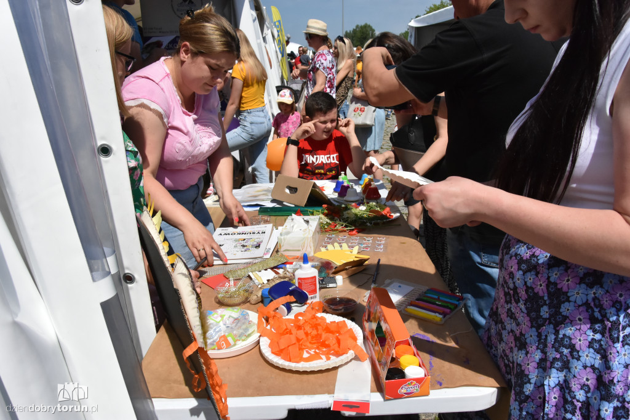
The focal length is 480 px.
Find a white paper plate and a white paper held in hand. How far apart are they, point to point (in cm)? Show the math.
White paper plate: at (312, 364), depth ≈ 103.0 cm
White paper held in hand: at (402, 176), depth ≈ 116.0 cm
Difference across the image ≈ 46.4 cm
Depth difference = 116.0 − 103.0 = 13.0 cm
Total distance = √(difference across the image² + depth difference²) = √(46.4² + 13.0²) = 48.2 cm
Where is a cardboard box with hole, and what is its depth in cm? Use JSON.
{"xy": [298, 191], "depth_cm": 214.1}
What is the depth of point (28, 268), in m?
0.808
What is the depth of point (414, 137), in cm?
249.4
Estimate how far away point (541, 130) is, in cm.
92.5
